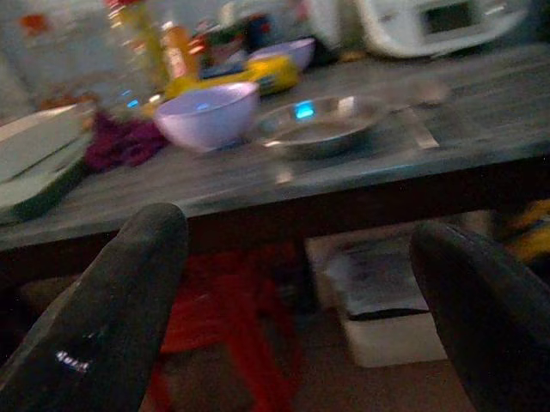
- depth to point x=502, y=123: 14.7 inches.
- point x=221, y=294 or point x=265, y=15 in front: Point x=221, y=294.
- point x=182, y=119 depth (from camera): 16.1 inches.
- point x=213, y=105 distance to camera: 19.5 inches.
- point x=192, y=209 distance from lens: 14.3 inches.
